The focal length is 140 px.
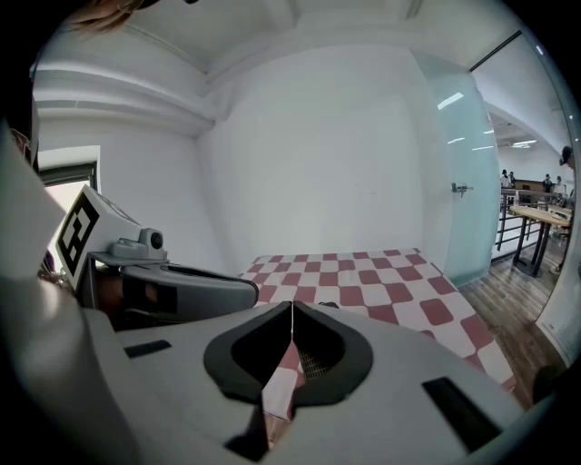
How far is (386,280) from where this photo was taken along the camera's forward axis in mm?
376

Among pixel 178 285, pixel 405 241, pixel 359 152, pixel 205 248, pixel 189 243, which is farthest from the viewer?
pixel 205 248

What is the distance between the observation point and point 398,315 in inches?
9.69

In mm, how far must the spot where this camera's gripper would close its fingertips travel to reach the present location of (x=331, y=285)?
362

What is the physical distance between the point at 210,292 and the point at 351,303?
1.170 ft

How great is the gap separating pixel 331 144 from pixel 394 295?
3.595 feet

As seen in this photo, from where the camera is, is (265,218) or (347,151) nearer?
(347,151)

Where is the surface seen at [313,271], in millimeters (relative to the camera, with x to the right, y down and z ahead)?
(86, 151, 527)

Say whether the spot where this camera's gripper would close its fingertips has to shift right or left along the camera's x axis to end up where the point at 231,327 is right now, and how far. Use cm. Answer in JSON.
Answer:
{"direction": "left", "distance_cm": 2.5}

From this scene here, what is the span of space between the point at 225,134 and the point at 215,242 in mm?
1197

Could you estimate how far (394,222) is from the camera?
3.273 feet

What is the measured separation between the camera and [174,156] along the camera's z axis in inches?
40.55

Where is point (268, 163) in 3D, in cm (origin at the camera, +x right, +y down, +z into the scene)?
(-21.0, -62.1, 112.8)

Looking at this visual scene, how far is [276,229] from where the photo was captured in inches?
50.76

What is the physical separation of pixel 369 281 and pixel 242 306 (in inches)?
16.62

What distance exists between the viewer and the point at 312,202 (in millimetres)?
1134

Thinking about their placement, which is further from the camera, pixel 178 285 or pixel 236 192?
pixel 236 192

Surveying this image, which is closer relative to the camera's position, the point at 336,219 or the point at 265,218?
the point at 336,219

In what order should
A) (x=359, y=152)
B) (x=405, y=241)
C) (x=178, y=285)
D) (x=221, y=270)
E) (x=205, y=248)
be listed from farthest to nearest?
1. (x=221, y=270)
2. (x=205, y=248)
3. (x=405, y=241)
4. (x=359, y=152)
5. (x=178, y=285)

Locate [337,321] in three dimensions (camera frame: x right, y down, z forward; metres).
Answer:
(0.026, 0.050, 0.068)

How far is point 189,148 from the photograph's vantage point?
1.177 meters

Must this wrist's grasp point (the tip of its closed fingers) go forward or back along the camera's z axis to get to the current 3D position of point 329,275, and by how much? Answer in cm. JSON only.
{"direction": "forward", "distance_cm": 37.0}

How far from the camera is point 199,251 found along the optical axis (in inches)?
51.12

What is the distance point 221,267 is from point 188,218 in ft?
2.293

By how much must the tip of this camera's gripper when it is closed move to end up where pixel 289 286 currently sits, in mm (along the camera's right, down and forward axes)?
(-3, 134, 354)

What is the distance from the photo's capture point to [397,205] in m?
0.958

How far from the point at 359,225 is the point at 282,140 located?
979mm
